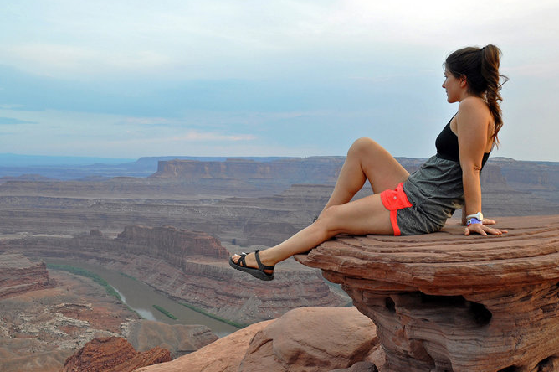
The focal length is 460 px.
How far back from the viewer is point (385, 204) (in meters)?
4.68

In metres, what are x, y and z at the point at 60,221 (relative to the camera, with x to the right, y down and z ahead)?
(-29.50, 4.81, 62.22)

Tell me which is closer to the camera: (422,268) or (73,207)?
(422,268)

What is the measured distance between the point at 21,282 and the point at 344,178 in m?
37.1

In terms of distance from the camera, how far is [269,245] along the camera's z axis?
5376 centimetres

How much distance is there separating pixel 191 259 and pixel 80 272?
13257 mm

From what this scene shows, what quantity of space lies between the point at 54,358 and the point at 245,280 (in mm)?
15151

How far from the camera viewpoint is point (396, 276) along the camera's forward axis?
13.3ft

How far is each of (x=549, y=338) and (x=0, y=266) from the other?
133 feet

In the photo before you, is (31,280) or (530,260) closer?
(530,260)

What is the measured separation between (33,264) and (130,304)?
9.22m

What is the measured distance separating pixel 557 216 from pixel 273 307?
27291 mm

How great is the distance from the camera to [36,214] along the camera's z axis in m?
63.0

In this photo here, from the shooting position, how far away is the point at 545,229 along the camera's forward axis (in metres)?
4.30

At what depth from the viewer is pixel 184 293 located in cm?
3615

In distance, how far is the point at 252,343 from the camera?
25.0 feet

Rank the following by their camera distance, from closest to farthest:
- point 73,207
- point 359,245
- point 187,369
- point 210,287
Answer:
point 359,245 → point 187,369 → point 210,287 → point 73,207

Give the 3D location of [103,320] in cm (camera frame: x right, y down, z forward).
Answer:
(-1144, 873, 2999)

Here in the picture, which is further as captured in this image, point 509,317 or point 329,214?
point 329,214

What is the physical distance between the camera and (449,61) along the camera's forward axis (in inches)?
175

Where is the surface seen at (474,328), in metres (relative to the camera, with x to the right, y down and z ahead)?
(1.79, 1.31, 4.22)

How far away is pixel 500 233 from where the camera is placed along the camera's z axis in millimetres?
4235

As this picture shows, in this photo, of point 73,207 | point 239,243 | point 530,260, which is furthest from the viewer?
point 73,207
